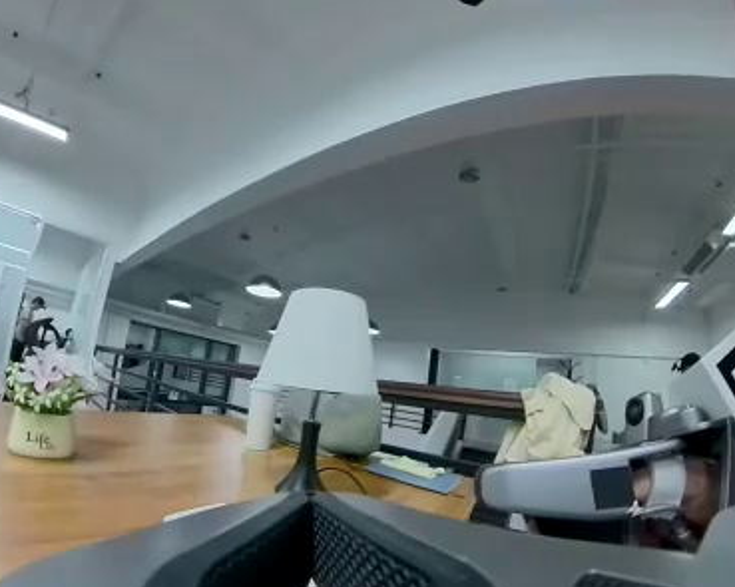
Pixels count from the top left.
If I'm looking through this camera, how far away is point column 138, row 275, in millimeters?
about 4895 mm
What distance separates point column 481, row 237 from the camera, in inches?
about 165.3 in
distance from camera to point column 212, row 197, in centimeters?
about 213.3 cm
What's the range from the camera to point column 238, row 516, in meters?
about 0.071 m
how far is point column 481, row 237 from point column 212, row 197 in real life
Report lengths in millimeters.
about 3438 mm
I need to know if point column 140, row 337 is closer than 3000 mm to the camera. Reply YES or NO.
NO
